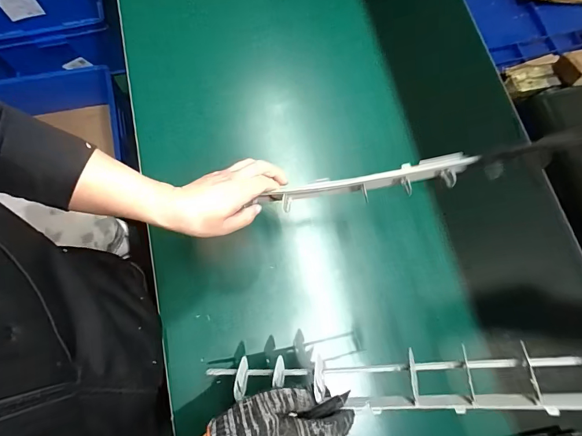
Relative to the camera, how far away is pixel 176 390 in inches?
17.94

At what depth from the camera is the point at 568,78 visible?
589 millimetres

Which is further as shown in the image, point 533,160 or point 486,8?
point 486,8

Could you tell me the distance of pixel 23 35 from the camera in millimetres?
1197

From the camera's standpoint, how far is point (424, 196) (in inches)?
20.98

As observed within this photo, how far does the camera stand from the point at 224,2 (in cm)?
78.7

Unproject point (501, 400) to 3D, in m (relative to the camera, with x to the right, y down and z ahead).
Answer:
(0.174, 0.151, 0.307)

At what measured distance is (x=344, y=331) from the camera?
485 mm

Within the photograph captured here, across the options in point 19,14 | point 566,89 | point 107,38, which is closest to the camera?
point 566,89

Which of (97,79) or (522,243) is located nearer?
(522,243)

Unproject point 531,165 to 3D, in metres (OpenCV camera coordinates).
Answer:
(0.338, -0.075, 0.504)

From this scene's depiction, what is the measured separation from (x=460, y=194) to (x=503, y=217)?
68mm

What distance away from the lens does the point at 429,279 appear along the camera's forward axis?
0.509 metres

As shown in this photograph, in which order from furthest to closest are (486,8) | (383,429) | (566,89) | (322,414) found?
1. (486,8)
2. (566,89)
3. (383,429)
4. (322,414)

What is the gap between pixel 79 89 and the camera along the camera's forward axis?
125.4cm

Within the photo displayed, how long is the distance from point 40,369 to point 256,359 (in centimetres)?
29.2

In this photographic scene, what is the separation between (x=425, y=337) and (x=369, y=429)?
0.140m

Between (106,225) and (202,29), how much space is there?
0.518 metres

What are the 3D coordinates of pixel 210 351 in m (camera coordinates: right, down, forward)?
(-0.105, 0.173, 0.474)

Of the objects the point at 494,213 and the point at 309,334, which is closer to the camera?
the point at 309,334

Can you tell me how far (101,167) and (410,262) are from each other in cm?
40.8

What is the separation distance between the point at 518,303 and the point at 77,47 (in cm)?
156.1

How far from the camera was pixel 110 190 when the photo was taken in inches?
14.23
